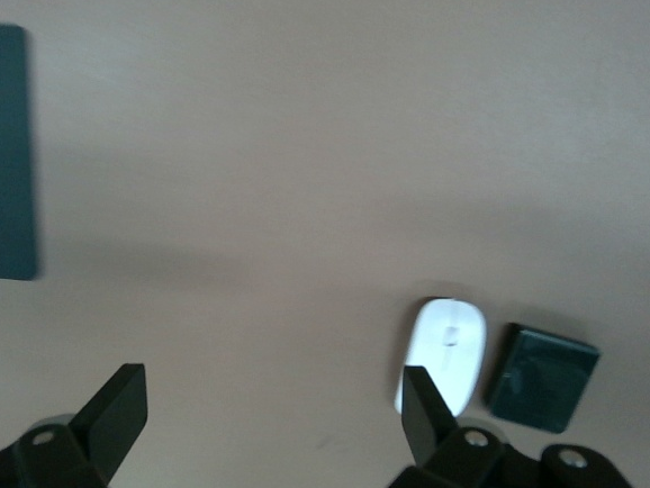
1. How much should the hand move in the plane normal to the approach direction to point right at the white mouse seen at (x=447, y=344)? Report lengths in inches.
Right by 5 inches, down by 2 inches.
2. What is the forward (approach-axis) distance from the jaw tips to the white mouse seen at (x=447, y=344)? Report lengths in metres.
About 0.19 metres.
